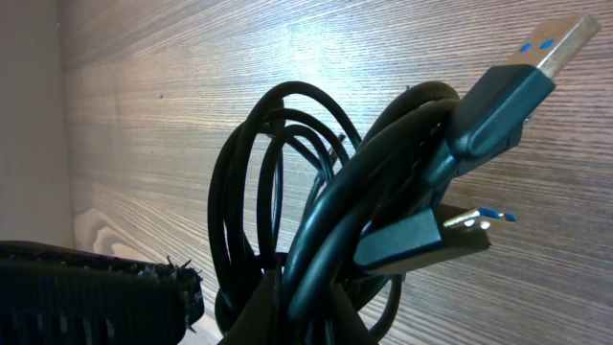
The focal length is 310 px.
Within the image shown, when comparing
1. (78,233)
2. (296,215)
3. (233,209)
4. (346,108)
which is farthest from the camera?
(78,233)

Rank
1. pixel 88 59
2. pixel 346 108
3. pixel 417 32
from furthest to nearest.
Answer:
pixel 88 59
pixel 346 108
pixel 417 32

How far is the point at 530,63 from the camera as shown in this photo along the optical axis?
61 mm

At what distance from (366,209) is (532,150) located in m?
0.170

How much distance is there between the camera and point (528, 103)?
61 mm

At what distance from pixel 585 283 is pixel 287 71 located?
262 millimetres

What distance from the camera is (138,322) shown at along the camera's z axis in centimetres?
7.3

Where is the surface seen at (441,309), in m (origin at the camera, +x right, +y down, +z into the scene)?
(0.100, 0.100, 0.225)

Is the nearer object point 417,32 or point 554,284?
point 554,284

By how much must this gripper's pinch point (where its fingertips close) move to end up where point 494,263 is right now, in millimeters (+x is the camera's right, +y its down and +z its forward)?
(125, 25, 107)

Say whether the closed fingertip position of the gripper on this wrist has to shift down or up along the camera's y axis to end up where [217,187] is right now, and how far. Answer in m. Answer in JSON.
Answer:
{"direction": "up", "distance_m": 0.029}

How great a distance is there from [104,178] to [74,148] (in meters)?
0.155

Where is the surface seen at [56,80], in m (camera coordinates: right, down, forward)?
(-0.513, -0.191, 0.639)

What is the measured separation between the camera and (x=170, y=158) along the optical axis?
0.423 meters

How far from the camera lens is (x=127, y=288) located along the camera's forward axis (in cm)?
7.4

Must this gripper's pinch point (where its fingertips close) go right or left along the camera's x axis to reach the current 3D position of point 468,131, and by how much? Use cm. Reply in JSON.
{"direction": "right", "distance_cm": 3.5}

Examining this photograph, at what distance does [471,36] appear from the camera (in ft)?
0.649

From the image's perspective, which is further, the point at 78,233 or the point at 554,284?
the point at 78,233

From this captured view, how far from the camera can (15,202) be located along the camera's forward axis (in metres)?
0.613

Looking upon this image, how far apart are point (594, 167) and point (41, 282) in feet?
0.793

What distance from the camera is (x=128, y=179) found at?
1.661 ft

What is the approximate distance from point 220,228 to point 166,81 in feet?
1.209

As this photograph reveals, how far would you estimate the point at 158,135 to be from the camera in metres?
0.436

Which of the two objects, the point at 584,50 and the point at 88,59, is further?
the point at 88,59

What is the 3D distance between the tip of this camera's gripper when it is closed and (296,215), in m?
0.204

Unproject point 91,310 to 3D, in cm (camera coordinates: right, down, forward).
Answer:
(-4.9, 3.2, 7.0)

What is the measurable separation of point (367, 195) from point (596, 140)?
176 mm
